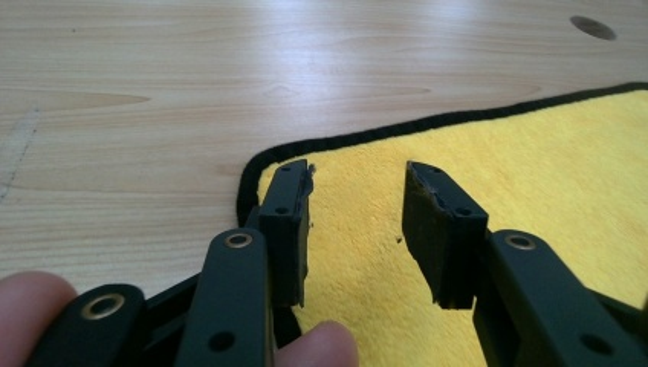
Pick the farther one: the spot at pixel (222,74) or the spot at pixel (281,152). The spot at pixel (222,74).
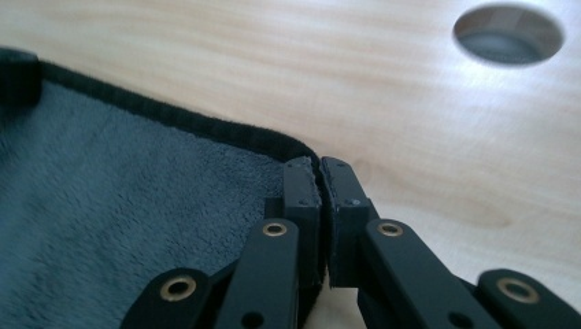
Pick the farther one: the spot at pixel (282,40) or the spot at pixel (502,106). The spot at pixel (282,40).
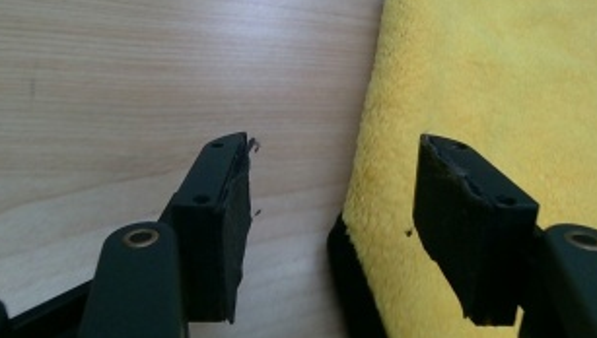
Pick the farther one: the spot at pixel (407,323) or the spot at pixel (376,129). The spot at pixel (376,129).
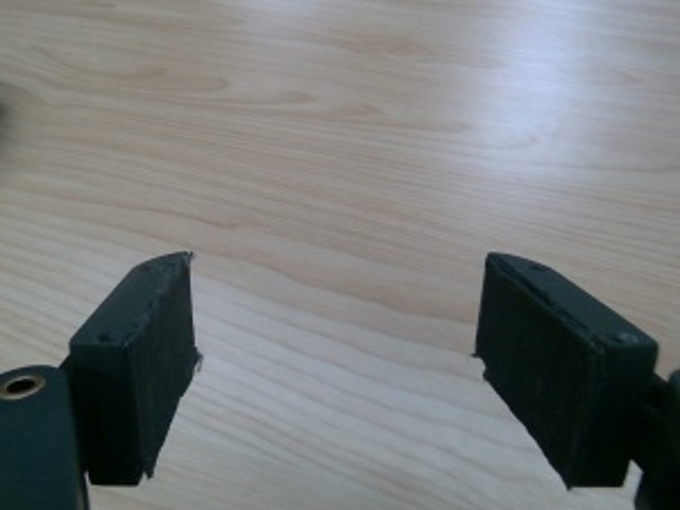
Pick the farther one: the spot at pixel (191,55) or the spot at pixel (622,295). The spot at pixel (191,55).
